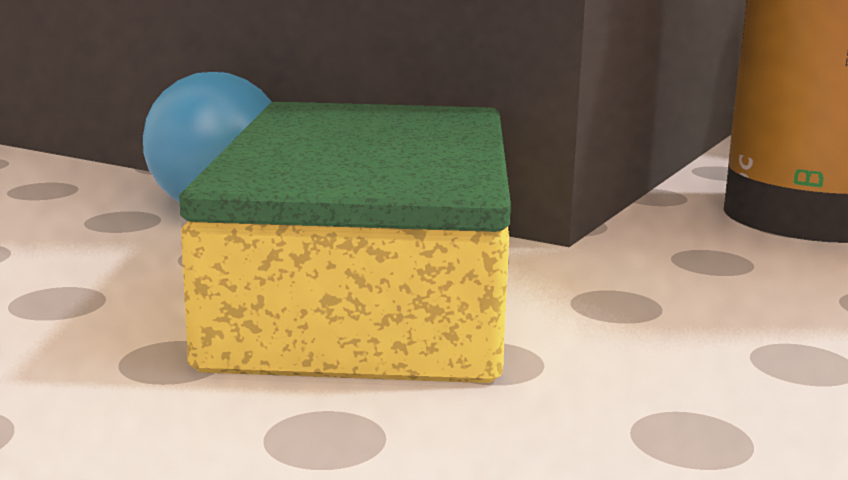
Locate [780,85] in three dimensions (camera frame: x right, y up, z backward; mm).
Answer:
(104, 45, -311)

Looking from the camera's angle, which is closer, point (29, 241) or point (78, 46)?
point (29, 241)

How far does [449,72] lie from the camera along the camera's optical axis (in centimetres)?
31.1

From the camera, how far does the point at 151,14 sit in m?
0.360

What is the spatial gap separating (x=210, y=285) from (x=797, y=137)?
184 millimetres

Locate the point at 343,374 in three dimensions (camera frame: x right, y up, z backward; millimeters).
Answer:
(-16, -27, -218)

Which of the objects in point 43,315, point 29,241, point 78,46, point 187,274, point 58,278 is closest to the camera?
point 187,274

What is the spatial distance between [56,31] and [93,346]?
0.190 meters

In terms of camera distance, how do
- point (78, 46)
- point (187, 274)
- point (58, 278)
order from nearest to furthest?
point (187, 274), point (58, 278), point (78, 46)

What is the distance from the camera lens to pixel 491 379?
0.714 feet

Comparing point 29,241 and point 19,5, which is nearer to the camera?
point 29,241

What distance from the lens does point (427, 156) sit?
0.242 metres

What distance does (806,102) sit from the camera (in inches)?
12.09

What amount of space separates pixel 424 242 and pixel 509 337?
45mm

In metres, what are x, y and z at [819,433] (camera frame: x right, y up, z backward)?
(0.074, -0.036, -0.201)

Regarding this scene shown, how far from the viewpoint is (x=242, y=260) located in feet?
0.693

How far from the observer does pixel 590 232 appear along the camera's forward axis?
1.050ft

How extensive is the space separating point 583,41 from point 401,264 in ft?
0.358

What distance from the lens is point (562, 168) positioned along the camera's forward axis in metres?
0.301

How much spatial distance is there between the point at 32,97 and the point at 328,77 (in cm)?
13.5

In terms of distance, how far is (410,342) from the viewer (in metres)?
0.215

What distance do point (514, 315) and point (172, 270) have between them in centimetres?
9.2
